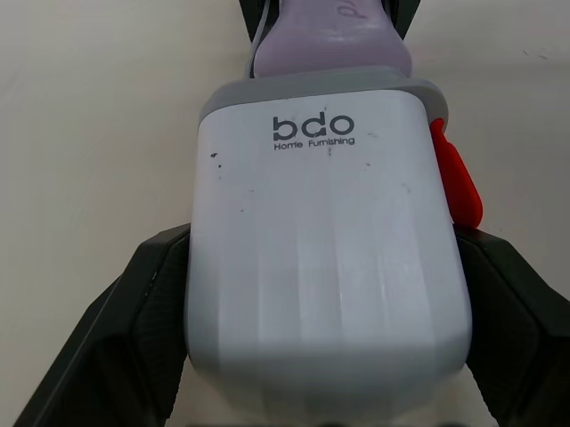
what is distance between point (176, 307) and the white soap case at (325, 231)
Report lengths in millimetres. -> Approximately 36 millimetres.
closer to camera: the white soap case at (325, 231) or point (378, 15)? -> Looks like the white soap case at (325, 231).
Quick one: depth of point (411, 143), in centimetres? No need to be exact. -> About 8 centimetres from the camera.
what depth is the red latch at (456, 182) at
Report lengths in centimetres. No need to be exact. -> It's roughly 9 centimetres from the lens.
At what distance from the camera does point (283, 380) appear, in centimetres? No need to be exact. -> About 7 centimetres.
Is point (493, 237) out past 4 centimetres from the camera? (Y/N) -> Y
